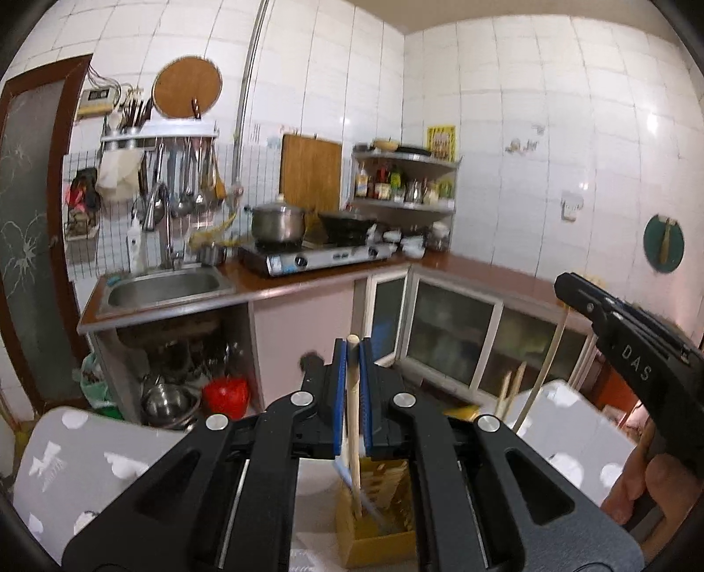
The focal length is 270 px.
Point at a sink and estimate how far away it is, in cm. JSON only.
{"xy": [167, 288], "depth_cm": 85.8}
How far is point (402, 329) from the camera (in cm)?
158.9
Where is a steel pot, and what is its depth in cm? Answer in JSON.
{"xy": [277, 222], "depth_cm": 110.1}
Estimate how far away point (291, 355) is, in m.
1.141
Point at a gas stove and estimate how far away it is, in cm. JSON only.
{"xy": [317, 258], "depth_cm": 113.4}
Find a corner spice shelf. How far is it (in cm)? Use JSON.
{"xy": [405, 185], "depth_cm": 182.8}
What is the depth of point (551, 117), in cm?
113.8
